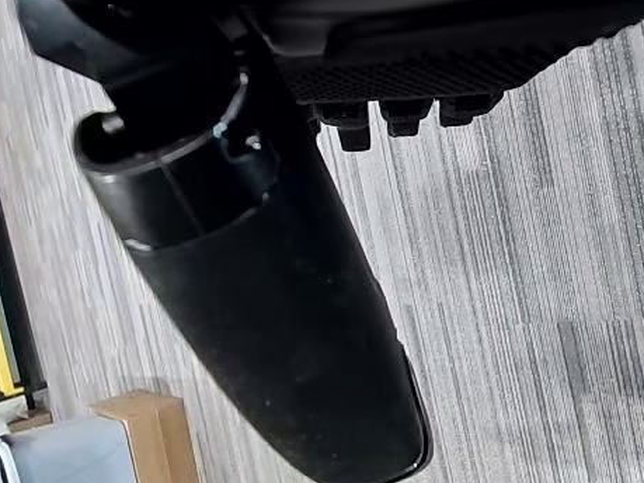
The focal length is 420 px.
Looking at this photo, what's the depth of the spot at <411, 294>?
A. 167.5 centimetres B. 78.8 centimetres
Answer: B
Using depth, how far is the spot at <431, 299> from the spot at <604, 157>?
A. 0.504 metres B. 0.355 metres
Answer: B
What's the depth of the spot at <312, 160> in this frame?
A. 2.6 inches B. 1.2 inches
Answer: A
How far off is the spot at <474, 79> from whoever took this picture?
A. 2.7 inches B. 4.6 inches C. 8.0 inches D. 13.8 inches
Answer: A
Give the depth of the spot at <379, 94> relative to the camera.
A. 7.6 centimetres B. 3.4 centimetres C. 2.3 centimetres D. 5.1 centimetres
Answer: A
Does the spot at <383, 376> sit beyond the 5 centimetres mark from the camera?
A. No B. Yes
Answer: B
